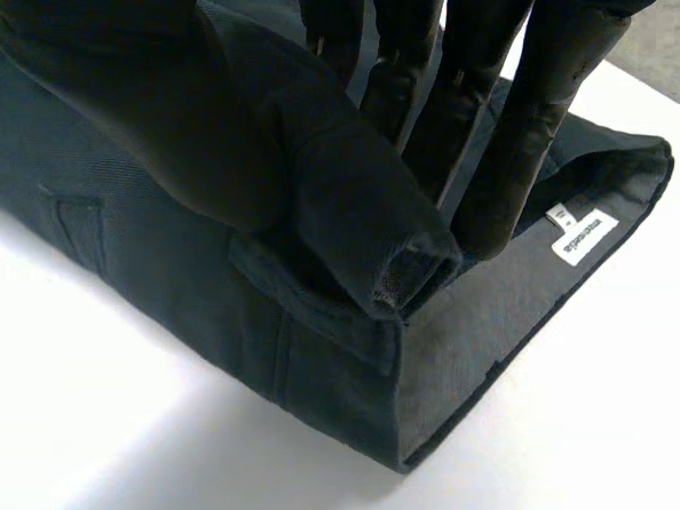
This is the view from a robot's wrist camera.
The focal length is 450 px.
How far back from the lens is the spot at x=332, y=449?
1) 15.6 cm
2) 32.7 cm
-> 1
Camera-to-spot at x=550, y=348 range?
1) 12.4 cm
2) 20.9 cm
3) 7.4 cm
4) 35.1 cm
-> 2
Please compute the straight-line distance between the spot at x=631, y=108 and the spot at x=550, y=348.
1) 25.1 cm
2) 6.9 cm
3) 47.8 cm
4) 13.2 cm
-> 3
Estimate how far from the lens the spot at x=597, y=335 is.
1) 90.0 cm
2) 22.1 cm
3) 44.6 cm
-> 2
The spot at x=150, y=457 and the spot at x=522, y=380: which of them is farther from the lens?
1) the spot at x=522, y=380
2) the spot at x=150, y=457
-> 1
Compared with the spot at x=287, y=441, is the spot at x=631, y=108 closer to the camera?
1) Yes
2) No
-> 2
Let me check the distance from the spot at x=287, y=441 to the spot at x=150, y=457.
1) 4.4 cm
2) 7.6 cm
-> 1
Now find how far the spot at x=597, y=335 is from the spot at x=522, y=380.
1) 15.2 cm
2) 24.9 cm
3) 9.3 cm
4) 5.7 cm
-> 4
